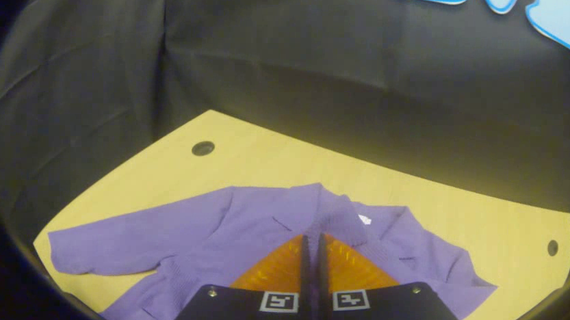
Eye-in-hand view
**please estimate depth for the purple shirt at pixel (256,226)
I need it in inches.**
11.6

**the depth at the surface at (445,229), in inches?**
9.9

**Work out which of the wooden table at pixel (421,199) and the surface at (135,169) is closer to the camera.**
wooden table at pixel (421,199)

**Distance, the surface at (293,174) to the purple shirt at pixel (256,226), in inches?**
5.2

